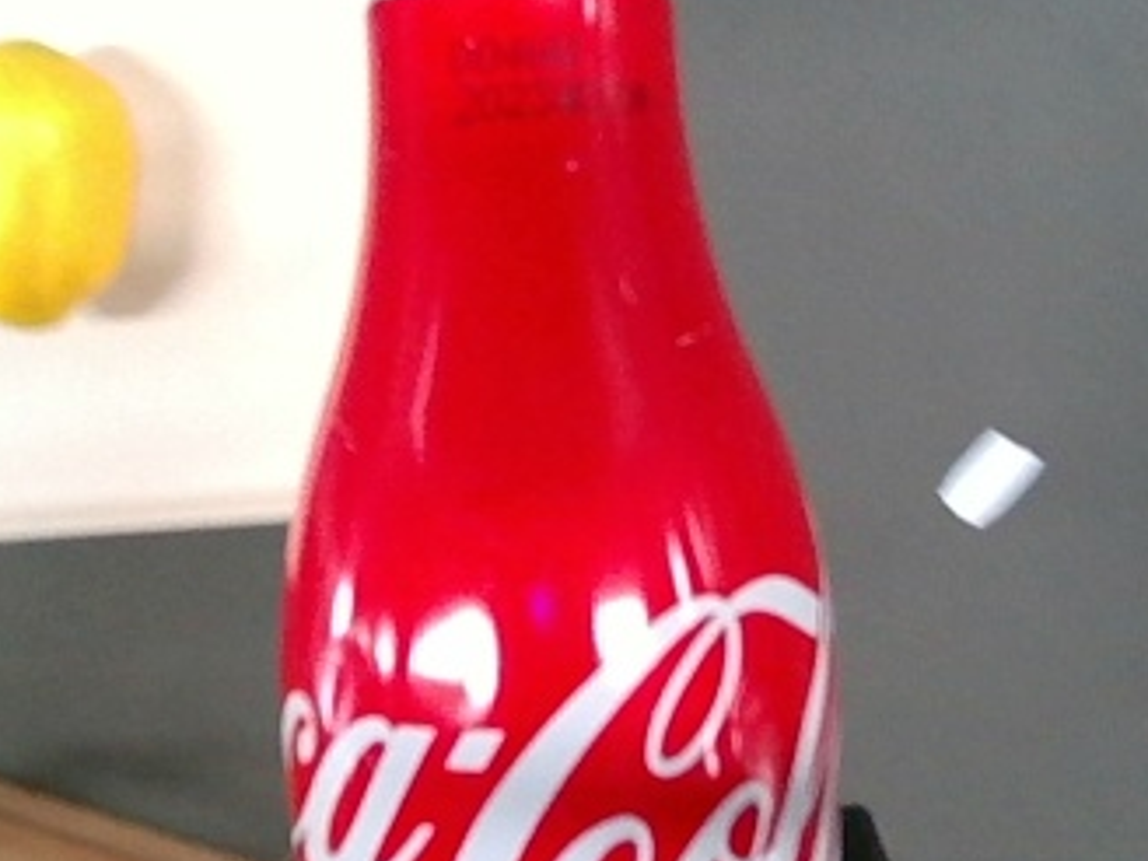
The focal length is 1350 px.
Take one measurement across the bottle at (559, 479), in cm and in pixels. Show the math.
True span ≈ 4.1 cm
Edges: (309, 479), (796, 479)
Apparent span = 796 - 309 = 487 px
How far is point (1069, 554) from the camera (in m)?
0.436
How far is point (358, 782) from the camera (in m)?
0.107
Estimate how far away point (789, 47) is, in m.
0.389
